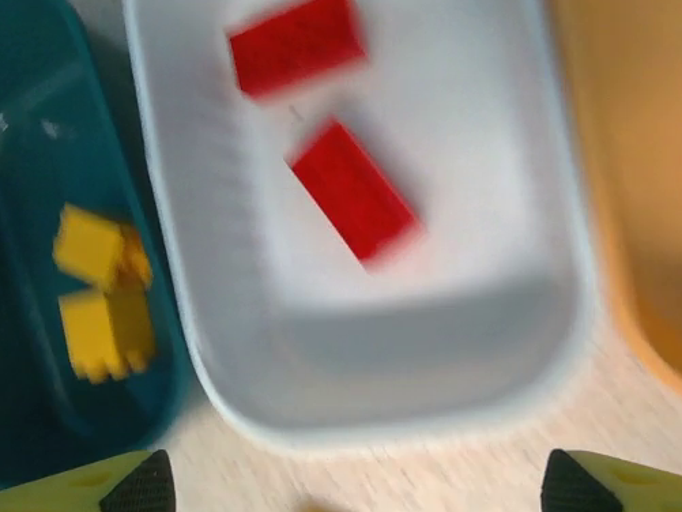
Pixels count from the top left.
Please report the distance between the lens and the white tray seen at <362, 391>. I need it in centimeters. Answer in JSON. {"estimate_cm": 26}
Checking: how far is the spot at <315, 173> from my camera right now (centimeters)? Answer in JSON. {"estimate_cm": 25}
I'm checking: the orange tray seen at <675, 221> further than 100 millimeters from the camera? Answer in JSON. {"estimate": true}
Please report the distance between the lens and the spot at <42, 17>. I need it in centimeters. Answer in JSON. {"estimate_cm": 29}
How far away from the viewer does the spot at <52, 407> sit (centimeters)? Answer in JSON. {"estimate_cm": 33}
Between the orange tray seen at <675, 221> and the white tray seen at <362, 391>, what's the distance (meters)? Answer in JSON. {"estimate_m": 0.16}
